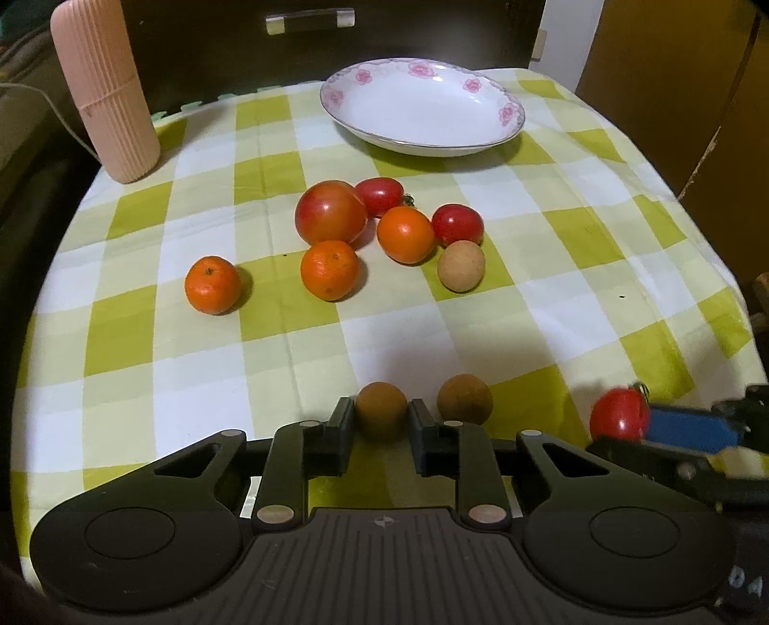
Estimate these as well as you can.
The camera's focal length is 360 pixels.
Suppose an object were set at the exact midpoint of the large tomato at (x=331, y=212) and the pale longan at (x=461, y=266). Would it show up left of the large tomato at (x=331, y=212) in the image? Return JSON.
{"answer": "no"}
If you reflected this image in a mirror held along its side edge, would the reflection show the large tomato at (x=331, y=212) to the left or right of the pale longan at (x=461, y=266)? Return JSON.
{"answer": "right"}
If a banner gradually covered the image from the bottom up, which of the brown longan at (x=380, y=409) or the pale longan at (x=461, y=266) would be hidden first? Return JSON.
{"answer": "the brown longan"}
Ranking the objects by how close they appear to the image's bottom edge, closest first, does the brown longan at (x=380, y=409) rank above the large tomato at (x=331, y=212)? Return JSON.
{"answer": "yes"}
